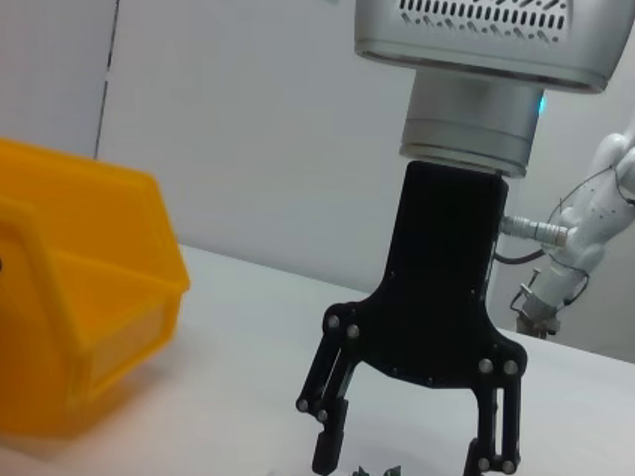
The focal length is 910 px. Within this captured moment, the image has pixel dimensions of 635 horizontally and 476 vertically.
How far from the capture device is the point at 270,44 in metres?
0.84

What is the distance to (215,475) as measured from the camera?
1.494ft

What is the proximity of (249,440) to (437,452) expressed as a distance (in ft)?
0.37

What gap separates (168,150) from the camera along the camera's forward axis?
0.88 m

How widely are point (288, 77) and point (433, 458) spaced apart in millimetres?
426

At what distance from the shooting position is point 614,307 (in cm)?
258.6

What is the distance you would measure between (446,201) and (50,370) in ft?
0.67

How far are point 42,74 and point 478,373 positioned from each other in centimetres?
54.3

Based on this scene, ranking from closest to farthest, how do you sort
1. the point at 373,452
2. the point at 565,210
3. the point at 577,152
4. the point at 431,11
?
the point at 431,11
the point at 373,452
the point at 565,210
the point at 577,152

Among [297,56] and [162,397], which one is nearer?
[162,397]

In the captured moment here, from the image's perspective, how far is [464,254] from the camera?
37.0cm

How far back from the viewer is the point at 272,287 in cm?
78.5

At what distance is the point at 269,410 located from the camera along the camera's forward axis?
1.776ft

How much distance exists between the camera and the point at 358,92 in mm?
825

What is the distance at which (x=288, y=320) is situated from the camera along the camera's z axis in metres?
0.71

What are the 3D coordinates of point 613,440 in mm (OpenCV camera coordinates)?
(190, 130, 608)

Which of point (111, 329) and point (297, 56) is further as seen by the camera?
point (297, 56)

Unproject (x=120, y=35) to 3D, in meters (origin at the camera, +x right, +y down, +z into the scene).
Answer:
(-0.191, -0.197, 0.878)

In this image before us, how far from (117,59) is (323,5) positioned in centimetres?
21.3

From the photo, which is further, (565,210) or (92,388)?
(565,210)

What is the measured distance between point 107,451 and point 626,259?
230.7cm

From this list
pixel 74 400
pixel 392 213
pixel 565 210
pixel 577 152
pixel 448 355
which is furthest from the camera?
pixel 577 152

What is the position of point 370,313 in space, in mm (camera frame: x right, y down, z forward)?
(22, 32, 386)
